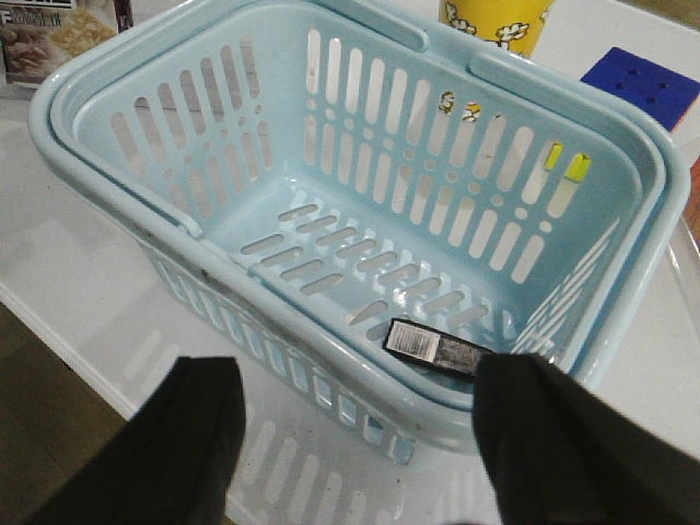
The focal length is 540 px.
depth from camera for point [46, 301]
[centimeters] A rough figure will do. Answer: 43 cm
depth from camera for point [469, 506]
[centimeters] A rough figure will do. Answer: 35 cm
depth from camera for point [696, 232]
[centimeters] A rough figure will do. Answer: 48 cm
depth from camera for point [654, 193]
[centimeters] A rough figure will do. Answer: 27 cm
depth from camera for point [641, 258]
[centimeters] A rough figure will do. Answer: 24 cm
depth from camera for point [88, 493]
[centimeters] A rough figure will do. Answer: 7 cm
